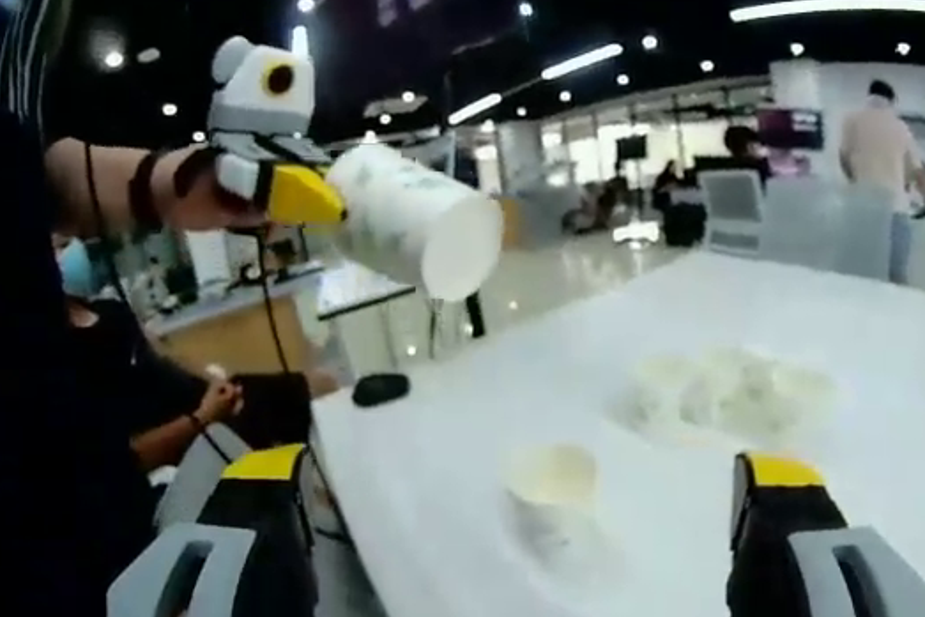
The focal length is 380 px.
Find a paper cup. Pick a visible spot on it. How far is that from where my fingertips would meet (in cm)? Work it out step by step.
Where the fingertips would meet: at (551, 444), depth ≈ 12.8 cm
Paper cup: at (420, 227), depth ≈ 14.8 cm
Ahead = object depth − fingertip depth = 14.8 − 12.8 = 2.0 cm
Right of the fingertips ≈ -5.2 cm
Down from the fingertips ≈ -8.1 cm
Straight-line distance = √(ahead² + right² + down²) = √(2.0² + (-5.2)² + (-8.1)²) = 9.8 cm
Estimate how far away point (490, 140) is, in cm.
582.5
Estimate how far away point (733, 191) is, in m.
1.937
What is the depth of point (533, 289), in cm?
397.1
